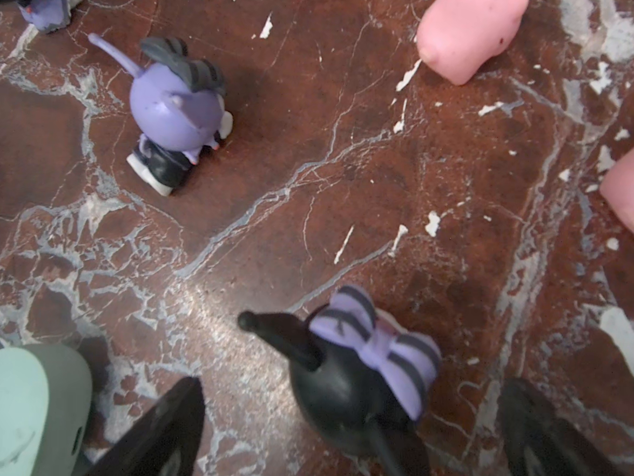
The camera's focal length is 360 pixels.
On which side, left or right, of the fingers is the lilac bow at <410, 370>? right
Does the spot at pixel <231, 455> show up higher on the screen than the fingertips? no
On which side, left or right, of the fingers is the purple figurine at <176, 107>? left
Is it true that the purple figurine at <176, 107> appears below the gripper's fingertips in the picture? no
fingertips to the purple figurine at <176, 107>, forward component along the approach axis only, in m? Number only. 0.06
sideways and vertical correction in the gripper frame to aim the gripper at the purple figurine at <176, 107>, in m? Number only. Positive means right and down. -0.06, -0.05
